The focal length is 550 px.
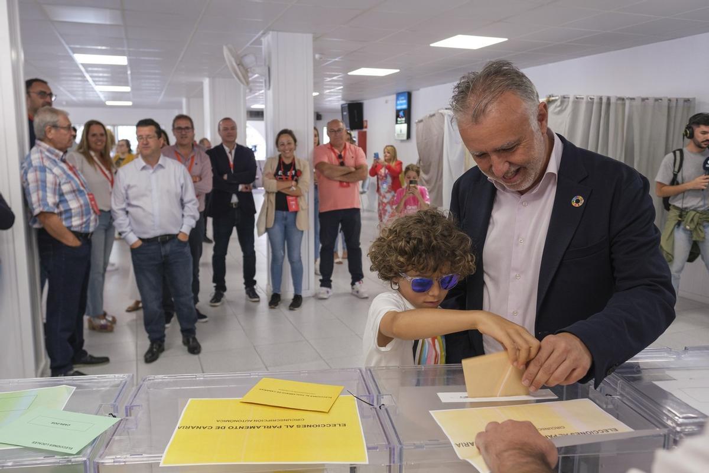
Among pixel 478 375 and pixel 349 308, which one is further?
pixel 349 308

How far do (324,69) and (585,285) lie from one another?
26.9 feet

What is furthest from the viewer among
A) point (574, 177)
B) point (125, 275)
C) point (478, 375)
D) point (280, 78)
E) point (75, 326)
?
point (125, 275)

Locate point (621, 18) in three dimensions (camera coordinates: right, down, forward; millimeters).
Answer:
(2541, -2075, 5207)

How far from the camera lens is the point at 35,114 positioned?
3.40 m

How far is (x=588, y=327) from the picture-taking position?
1.14 meters

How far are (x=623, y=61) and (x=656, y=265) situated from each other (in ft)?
21.1

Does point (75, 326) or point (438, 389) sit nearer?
point (438, 389)

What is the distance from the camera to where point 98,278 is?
175 inches

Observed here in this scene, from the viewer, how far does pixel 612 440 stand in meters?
0.98

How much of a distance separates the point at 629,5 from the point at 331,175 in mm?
3063

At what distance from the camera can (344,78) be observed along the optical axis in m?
10.3

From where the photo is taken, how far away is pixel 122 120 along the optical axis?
19281mm

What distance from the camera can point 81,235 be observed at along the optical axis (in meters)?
3.43

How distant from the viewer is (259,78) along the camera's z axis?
10.3m

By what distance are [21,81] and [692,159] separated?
518 cm

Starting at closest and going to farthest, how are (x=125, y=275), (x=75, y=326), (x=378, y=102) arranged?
(x=75, y=326)
(x=125, y=275)
(x=378, y=102)

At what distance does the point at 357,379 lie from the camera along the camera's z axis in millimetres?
1232

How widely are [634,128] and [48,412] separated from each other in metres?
5.92

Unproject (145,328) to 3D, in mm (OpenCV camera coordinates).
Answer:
(-1532, 674, 4020)

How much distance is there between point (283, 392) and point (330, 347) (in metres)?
3.21

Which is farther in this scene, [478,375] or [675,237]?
[675,237]

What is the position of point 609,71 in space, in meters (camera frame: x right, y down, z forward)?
(3.26, -2.10, 7.00)
